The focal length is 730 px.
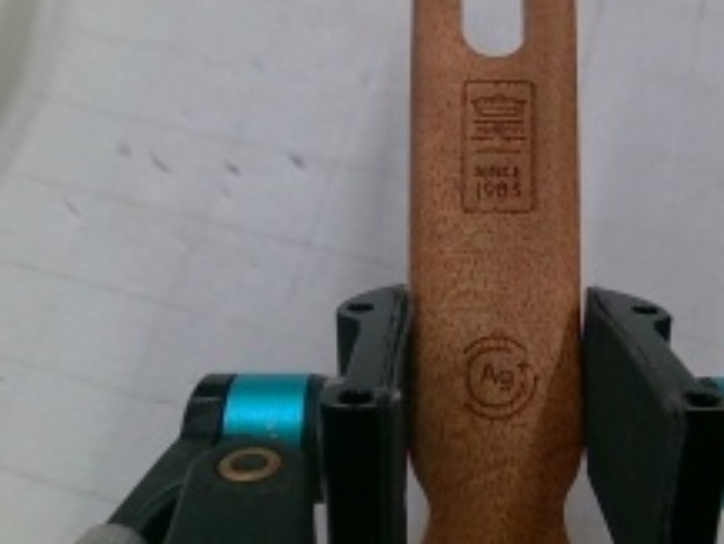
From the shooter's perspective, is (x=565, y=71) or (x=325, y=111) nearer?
(x=565, y=71)

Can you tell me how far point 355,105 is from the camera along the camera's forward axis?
166 mm

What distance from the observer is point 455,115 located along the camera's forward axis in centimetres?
9.7

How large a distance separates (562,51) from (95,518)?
11.5 centimetres

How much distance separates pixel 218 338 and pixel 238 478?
0.083 meters

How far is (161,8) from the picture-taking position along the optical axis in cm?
18.2

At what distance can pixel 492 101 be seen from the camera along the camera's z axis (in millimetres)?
97

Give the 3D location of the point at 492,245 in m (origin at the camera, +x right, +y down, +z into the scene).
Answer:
(0.017, -0.003, 0.093)

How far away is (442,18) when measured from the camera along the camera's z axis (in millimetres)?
101

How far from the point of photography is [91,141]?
6.68 inches

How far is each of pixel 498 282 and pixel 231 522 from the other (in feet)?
0.154

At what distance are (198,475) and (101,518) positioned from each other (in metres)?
0.081

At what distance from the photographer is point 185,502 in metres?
0.064

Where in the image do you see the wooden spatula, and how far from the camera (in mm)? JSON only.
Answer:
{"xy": [495, 328], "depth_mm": 92}

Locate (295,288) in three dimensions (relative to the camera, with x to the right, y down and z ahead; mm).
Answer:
(-13, 4, 151)

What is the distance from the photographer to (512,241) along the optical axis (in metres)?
0.093

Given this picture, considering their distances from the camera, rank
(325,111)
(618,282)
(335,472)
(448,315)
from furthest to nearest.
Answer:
(325,111) → (618,282) → (448,315) → (335,472)

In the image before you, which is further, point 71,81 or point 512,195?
point 71,81
